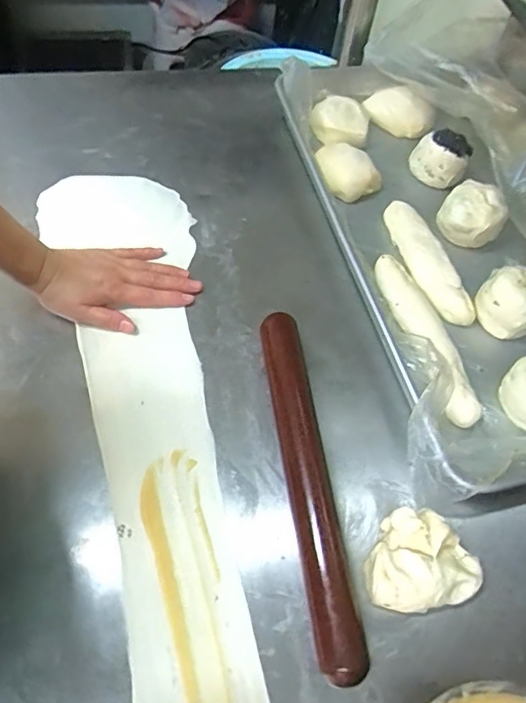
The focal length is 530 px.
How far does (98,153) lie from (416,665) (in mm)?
668

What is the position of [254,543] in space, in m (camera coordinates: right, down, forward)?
(-0.008, 0.164, 0.453)

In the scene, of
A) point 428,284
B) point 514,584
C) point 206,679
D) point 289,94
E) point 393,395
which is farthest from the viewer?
point 289,94

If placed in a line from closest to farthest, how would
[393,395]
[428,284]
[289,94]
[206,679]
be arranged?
[206,679]
[393,395]
[428,284]
[289,94]

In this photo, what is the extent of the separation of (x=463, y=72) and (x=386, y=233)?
0.293 m

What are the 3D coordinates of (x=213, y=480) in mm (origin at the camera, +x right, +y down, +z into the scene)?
(-46, 117, 479)

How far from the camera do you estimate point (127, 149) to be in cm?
71.3

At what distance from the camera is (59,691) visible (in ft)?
1.251

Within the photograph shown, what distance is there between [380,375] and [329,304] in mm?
110

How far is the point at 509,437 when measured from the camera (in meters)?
0.511

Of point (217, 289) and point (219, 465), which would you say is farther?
point (217, 289)

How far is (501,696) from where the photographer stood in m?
0.369

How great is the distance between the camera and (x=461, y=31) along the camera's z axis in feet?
2.706

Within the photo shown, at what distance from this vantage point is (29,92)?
2.477 feet

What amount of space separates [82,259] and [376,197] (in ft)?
1.231

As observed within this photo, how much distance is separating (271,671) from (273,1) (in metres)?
1.971

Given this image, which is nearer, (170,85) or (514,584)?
(514,584)

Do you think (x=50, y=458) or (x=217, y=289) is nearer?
(x=50, y=458)

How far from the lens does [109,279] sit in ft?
1.789

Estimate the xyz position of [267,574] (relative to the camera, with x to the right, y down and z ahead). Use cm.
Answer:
(0.4, 18.6, 44.1)

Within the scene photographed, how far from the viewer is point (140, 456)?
0.478 m

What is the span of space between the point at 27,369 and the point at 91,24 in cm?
210.4

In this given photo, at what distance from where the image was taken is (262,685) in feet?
1.321
